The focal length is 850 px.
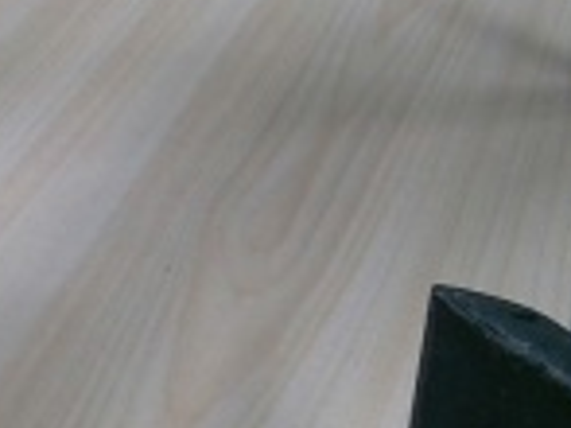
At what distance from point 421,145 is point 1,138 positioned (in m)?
0.111

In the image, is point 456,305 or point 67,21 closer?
point 456,305

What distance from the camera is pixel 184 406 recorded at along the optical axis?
170mm

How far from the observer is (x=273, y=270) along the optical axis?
0.656 ft

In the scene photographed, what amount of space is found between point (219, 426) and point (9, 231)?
0.222 feet

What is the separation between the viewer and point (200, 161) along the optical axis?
22.0 cm

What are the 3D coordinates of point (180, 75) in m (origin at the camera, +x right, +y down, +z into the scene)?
(-0.030, -0.039, 0.242)

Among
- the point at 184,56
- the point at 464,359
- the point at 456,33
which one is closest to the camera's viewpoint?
the point at 464,359

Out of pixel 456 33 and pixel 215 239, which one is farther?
pixel 456 33

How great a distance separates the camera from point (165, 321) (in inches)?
7.21

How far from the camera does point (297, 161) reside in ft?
0.744

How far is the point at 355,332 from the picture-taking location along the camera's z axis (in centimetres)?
19.3

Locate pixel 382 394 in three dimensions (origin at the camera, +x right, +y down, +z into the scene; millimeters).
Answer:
(19, 38, 183)

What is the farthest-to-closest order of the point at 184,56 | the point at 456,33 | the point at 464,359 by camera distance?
the point at 456,33 > the point at 184,56 > the point at 464,359

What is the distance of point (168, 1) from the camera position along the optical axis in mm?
265

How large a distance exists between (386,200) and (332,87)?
45mm

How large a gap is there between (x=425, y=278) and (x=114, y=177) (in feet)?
0.255

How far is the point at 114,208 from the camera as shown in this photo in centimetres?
20.3

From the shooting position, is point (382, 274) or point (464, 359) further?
point (382, 274)

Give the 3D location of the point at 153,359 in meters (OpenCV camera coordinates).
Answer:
(-0.028, 0.031, 0.175)

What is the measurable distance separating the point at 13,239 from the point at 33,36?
0.259 ft

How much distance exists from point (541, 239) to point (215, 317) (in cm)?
8.6

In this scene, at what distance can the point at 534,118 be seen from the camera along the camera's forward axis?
25.9 cm
